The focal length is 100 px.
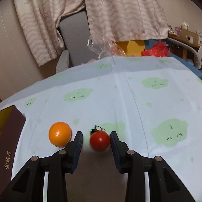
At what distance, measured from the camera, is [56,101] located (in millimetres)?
213

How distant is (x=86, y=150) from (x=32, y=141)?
12.1cm

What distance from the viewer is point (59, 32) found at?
0.657m

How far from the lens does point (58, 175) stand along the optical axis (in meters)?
0.044

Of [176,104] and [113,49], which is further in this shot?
[113,49]

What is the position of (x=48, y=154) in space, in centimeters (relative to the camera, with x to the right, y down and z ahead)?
(-8.6, 8.7, 12.0)

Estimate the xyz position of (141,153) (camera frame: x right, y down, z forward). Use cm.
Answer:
(5.4, 6.6, 10.2)

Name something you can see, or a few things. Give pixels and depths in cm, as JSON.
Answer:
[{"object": "red tomato", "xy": [99, 140], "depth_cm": 10.5}]

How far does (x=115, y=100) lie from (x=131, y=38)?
86.0 cm

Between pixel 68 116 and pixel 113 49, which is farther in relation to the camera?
pixel 113 49

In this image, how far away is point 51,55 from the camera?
0.785 meters

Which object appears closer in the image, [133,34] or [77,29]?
[77,29]

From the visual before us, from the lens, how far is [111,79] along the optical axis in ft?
0.754

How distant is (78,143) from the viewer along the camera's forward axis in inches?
3.54

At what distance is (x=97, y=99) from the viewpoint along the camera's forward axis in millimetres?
190

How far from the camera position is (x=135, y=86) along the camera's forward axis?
19.6 centimetres

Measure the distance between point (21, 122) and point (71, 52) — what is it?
2.456ft
